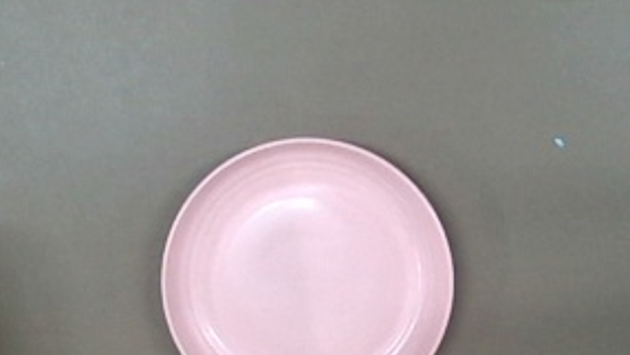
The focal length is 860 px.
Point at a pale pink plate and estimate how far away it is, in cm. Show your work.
Pixel: (307, 278)
Edges: (161, 281), (454, 281)
Size in the image = 454 - 161 = 293 px
Actual size ≈ 20.2 cm
Depth = focal length · actual size / size in the image = 860 · 20.2 / 293 = 59.3 cm
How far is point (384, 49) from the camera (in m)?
0.568
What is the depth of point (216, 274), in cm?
60.4
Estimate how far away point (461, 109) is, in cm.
57.4
